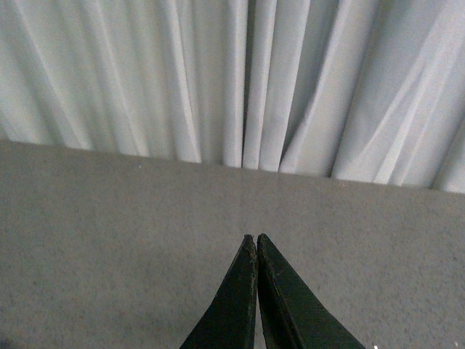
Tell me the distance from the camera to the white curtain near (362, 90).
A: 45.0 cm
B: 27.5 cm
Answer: A: 45.0 cm
